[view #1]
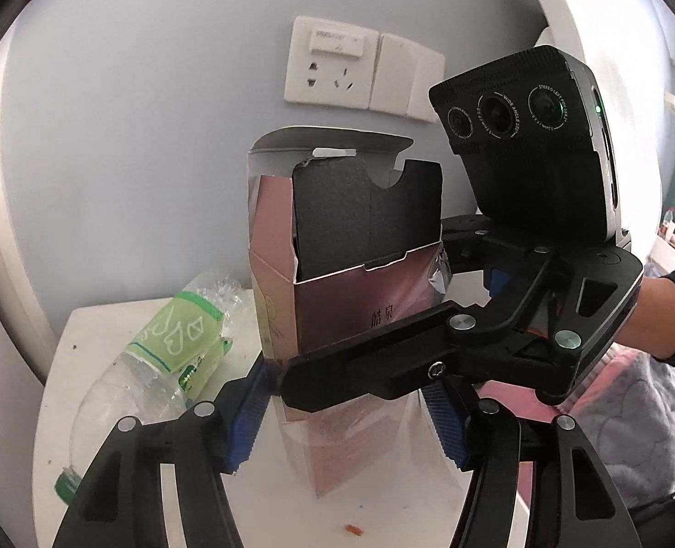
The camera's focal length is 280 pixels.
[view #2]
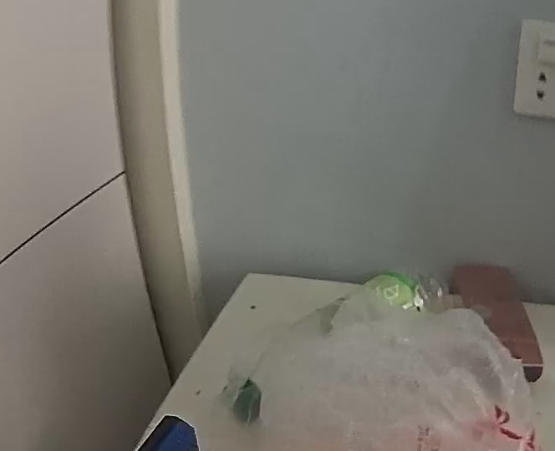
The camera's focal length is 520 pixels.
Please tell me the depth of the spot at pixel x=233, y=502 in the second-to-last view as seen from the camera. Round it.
12 cm.
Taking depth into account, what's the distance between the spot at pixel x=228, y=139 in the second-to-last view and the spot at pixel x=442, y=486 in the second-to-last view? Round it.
34 cm.
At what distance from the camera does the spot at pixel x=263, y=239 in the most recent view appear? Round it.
59 cm.
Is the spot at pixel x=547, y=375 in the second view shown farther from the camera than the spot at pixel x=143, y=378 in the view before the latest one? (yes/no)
Yes.
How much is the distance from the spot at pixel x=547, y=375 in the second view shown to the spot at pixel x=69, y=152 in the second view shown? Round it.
47 cm.
